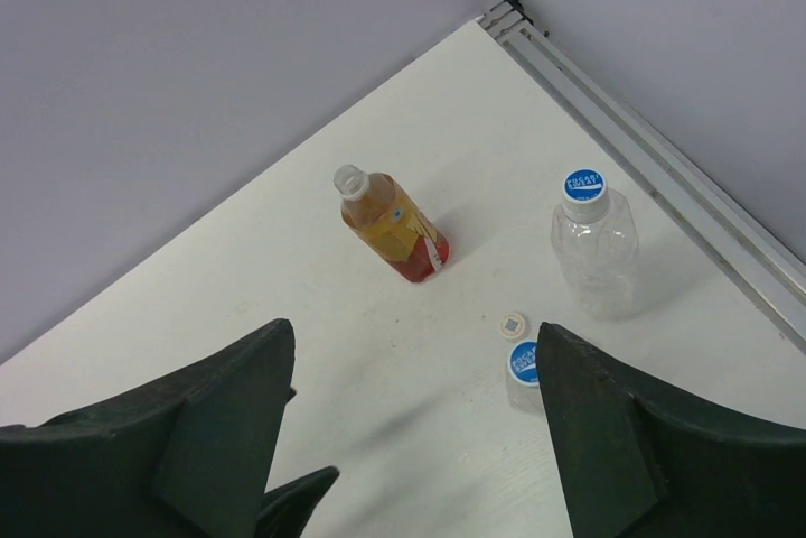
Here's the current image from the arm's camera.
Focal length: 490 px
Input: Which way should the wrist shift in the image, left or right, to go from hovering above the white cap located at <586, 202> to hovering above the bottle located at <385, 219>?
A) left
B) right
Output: A
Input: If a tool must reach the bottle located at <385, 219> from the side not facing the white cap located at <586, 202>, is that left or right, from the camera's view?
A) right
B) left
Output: B
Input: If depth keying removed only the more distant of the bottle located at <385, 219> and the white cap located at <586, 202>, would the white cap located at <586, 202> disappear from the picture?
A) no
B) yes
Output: A
